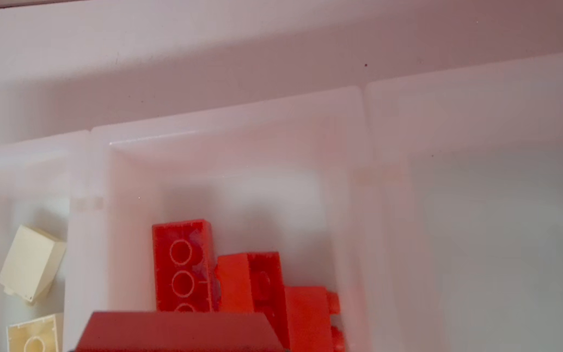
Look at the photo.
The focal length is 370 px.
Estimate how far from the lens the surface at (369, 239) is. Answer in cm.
14.8 cm
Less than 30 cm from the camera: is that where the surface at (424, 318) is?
yes
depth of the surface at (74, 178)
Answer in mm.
153 mm
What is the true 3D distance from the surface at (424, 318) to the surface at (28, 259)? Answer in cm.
21.6 cm
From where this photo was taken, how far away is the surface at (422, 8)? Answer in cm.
25.7 cm
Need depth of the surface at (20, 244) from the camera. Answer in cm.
20.6 cm
